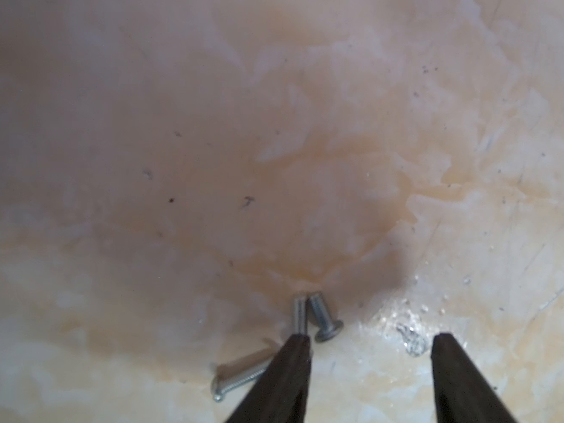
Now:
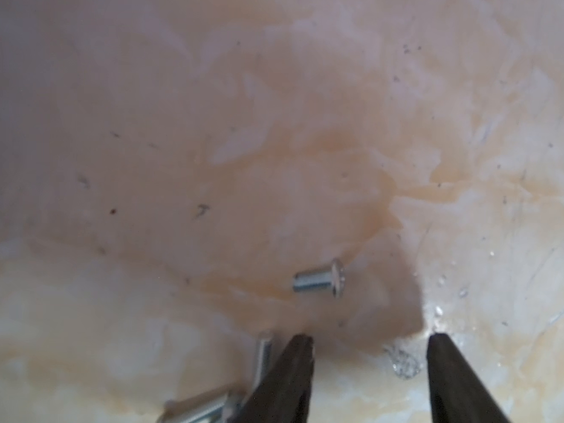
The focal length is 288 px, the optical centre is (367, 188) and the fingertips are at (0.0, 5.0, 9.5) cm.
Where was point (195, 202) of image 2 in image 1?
[241, 194]
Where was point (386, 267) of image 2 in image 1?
[401, 256]
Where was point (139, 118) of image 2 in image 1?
[199, 121]
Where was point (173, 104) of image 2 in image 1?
[228, 110]
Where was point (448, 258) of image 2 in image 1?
[454, 250]
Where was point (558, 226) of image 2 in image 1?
[548, 224]
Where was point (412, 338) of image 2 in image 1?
[422, 320]
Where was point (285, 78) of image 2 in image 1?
[323, 90]
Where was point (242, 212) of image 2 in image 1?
[282, 204]
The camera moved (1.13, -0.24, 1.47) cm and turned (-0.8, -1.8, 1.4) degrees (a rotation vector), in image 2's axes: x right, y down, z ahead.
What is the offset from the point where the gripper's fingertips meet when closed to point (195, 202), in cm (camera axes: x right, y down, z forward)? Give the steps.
Match in image 1: (241, 194)
Lens distortion: small
Without the rotation = (241, 194) rotated by (0.8, 1.8, -1.4) degrees = (252, 193)
Disparity in x = 252 − 195 = 57 px
Pixels from centre = 252 − 367 = -115 px
Depth = (focal length × move right − pixels from centre × move ahead) / disparity = (288 × 1.13 − (-115) × 1.47) / 57 = (325.44 − (-169.05)) / 57 = 494.49 / 57 = 8.7 cm
Right of the camera = (x − centre x) × depth / focal length = (195 − 367) × 8.7 / 288 = -5.2 cm
Down from the camera = (y − centre y) × depth / focal length = (202 − 188) × 8.7 / 288 = 0.4 cm
Offset = (right, down, depth) − fingertips = (-5.2, 0.4, 8.7) − (0.0, 5.0, 9.5) = (-5.2, -4.6, -0.8) cm
Is that point where the fingertips would close? no
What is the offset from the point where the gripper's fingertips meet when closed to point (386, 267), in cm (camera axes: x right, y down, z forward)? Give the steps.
Match in image 1: (401, 256)
Lens distortion: small
Without the rotation = (401, 256) rotated by (0.8, 1.8, -1.4) degrees = (412, 251)
Disparity in x = 412 − 386 = 26 px
Pixels from centre = 412 − 367 = 45 px
Depth = (focal length × move right − pixels from centre × move ahead) / disparity = (288 × 1.13 − 45 × 1.47) / 26 = (325.44 − 66.15) / 26 = 259.29 / 26 = 10.0 cm
Right of the camera = (x − centre x) × depth / focal length = (386 − 367) × 10.0 / 288 = 0.7 cm
Down from the camera = (y − centre y) × depth / focal length = (267 − 188) × 10.0 / 288 = 2.7 cm
Offset = (right, down, depth) − fingertips = (0.7, 2.7, 10.0) − (0.0, 5.0, 9.5) = (0.7, -2.3, 0.5) cm
Is that point where the fingertips would close? no
